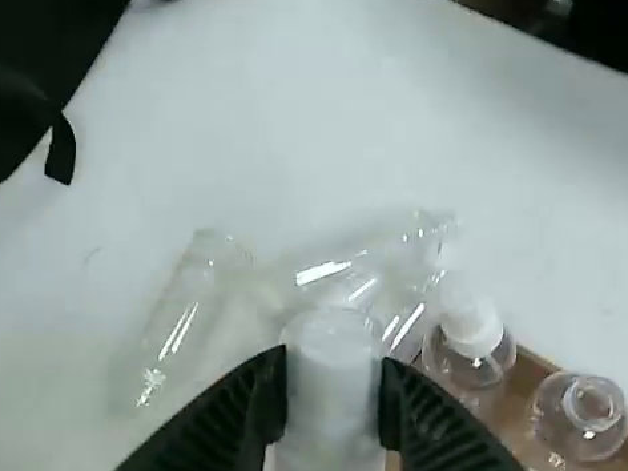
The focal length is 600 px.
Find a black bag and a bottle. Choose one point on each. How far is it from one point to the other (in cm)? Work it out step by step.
Black bag: pixel (9, 41), depth ≈ 46.4 cm
Bottle: pixel (160, 365), depth ≈ 38.9 cm
Difference in the image plane ≈ 27.4 cm
Depth difference = 46.4 - 38.9 = 7.5 cm
Distance = √(difference in the image plane² + depth difference²) = √(27.4² + 7.5²) = 28.4 cm
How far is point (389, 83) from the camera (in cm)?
48.0
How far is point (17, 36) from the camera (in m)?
0.469
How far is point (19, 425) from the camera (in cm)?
38.0
